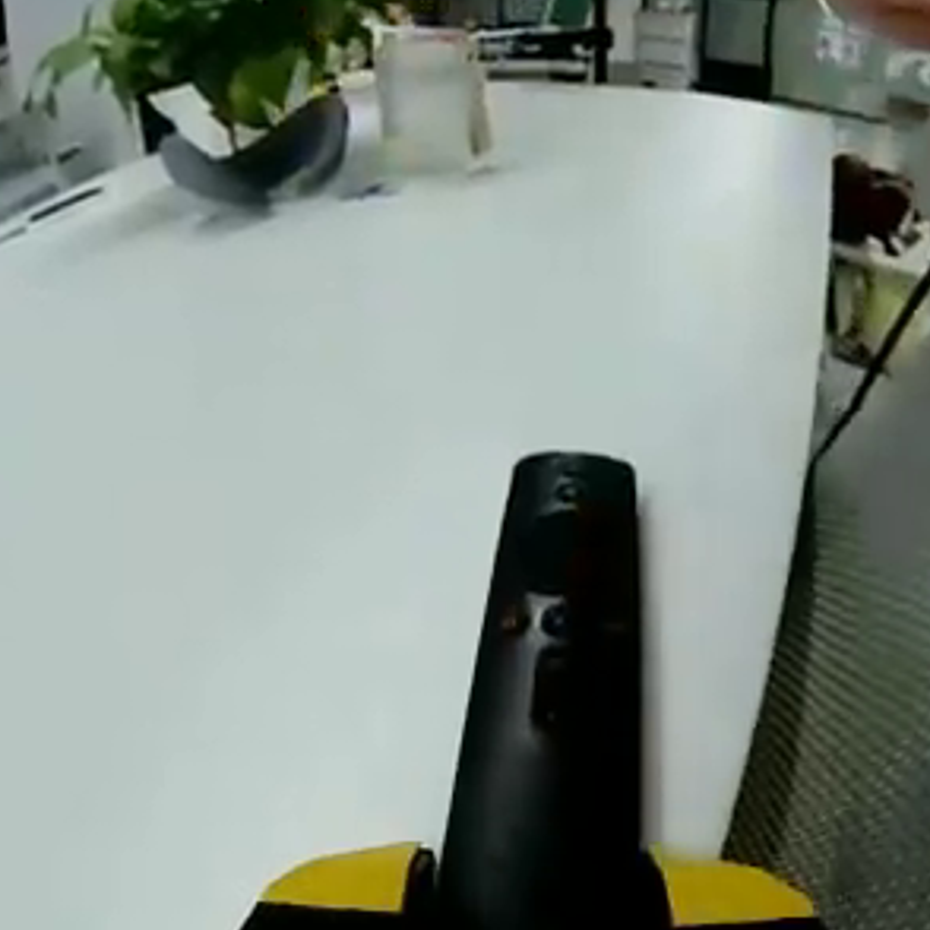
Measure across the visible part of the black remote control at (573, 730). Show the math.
Real size ~ 3.3 cm
Edges: (466, 730), (640, 730)
Apparent size = 640 - 466 = 174 px
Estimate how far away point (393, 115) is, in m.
0.500
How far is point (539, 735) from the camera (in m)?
0.118
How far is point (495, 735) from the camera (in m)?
0.120
